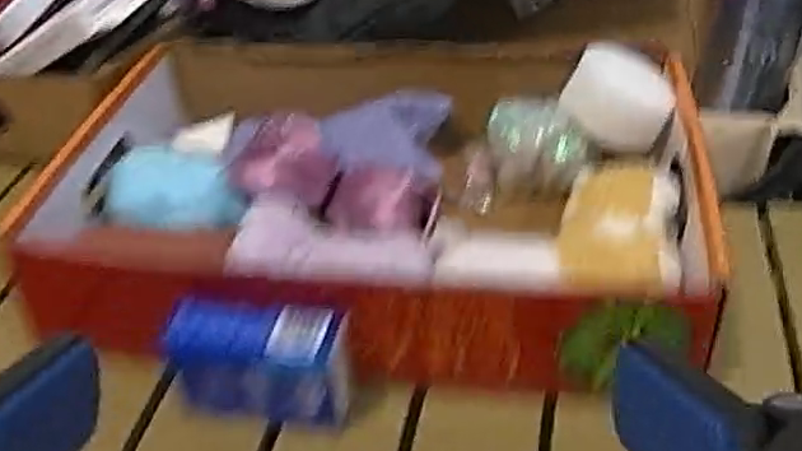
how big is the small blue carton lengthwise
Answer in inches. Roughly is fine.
3 inches.
